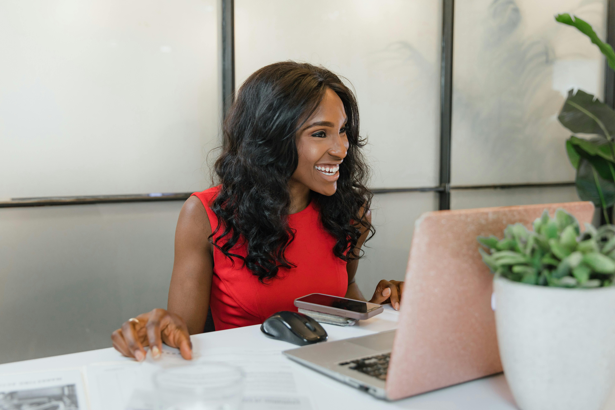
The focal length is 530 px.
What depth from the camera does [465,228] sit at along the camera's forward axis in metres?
0.72

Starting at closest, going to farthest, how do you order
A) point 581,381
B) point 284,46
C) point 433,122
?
point 581,381, point 284,46, point 433,122

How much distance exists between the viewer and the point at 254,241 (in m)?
1.46

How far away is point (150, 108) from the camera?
2.22 m

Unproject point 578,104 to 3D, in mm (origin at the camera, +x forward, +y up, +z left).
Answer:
(3016, 587, -1577)

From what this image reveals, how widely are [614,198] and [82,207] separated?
291cm

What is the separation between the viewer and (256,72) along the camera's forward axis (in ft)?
5.23

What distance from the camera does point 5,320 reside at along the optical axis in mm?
2000

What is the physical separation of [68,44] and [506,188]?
8.34 ft

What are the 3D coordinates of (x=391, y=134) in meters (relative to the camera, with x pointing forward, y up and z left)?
(2.88, 0.39, -0.46)

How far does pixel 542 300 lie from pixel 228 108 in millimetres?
1927

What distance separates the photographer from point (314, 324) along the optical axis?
104 centimetres

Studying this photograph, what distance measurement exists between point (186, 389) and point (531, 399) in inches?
17.1

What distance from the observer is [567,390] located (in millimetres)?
650

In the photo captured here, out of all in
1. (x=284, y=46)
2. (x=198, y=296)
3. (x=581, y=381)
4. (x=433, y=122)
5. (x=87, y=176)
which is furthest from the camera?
(x=433, y=122)

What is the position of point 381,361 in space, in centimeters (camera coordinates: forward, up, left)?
(85, -25, -12)

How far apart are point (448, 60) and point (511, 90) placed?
52cm

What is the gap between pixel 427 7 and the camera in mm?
2940

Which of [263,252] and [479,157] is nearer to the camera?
[263,252]

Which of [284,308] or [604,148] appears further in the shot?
[604,148]

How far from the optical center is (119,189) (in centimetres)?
219

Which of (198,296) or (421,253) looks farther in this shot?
(198,296)

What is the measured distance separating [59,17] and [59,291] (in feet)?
3.46
